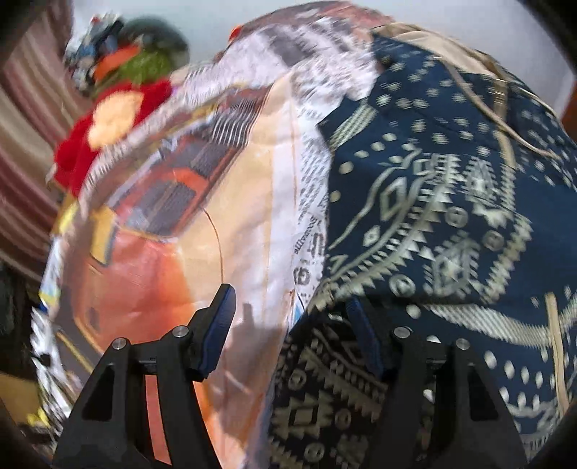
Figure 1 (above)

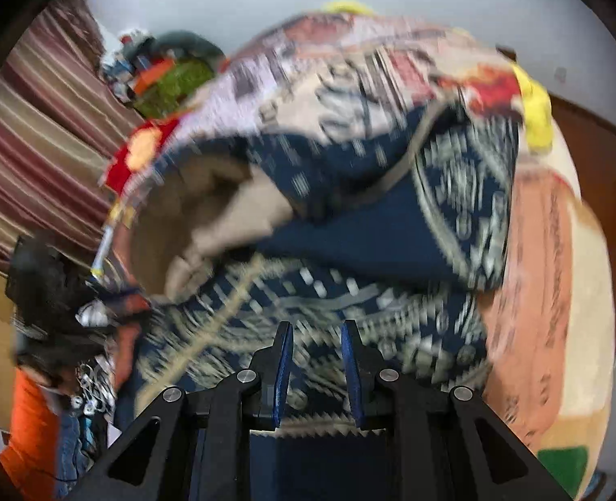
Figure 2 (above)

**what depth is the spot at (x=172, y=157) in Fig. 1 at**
6.6 inches

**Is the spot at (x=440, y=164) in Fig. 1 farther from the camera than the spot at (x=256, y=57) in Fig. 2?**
no

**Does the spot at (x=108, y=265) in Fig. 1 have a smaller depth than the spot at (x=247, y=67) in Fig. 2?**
yes

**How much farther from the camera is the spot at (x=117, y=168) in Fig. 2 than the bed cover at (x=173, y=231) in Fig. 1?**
16.7 inches

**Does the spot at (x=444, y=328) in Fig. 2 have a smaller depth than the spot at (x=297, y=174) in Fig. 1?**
yes

